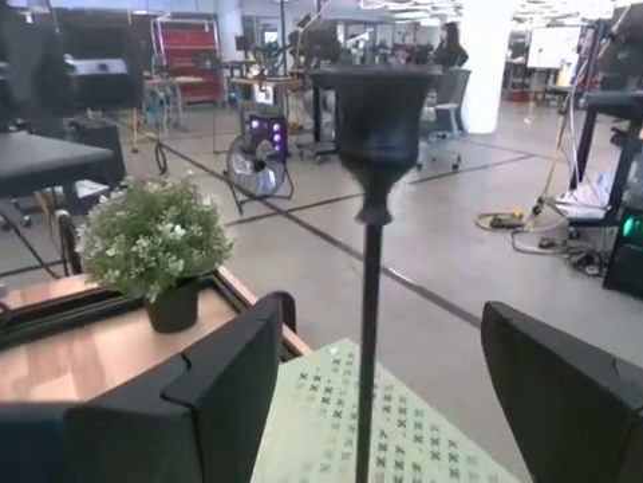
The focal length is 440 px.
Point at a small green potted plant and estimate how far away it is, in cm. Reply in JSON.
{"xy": [156, 243], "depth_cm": 50.8}
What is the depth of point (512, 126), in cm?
566.5
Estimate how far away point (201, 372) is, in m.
0.068
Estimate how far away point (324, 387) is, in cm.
32.7
